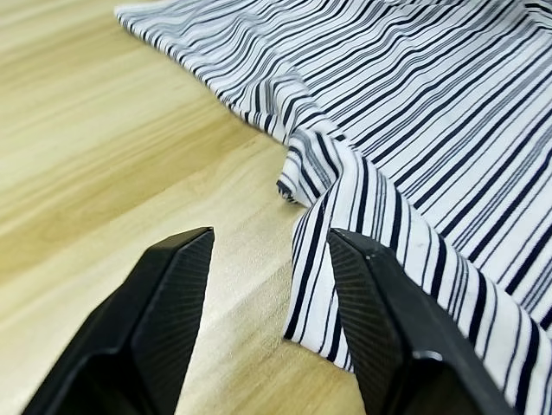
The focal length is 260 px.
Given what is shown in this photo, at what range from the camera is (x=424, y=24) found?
259mm

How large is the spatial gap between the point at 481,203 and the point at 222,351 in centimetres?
16.2

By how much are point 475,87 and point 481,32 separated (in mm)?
91

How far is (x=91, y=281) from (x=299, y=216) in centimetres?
11.4

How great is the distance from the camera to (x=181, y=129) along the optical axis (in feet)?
0.622

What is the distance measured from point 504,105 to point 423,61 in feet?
0.238

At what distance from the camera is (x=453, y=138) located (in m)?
0.180

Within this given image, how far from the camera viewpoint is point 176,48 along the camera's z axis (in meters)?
0.237

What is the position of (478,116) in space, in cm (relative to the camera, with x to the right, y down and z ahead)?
(14.8, -6.6, 19.3)

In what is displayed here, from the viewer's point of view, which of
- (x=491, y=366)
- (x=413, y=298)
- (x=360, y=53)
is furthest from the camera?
(x=360, y=53)

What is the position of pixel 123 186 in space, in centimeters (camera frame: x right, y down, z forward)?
(-9.4, -1.3, 16.4)

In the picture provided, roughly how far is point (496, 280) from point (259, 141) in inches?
6.08

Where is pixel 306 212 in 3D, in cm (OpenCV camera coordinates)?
(1.7, 0.3, 14.5)

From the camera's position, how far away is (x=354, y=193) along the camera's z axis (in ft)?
0.461

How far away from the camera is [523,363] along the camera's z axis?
0.336 feet

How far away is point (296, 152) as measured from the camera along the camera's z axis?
15.5 cm

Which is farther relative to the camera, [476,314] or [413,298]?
[476,314]

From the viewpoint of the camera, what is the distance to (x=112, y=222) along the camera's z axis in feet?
0.497

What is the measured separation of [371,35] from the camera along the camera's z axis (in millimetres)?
249

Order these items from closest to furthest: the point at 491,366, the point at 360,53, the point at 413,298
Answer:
the point at 413,298 → the point at 491,366 → the point at 360,53

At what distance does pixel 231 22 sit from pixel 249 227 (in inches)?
8.79

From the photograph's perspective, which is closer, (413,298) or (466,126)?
(413,298)
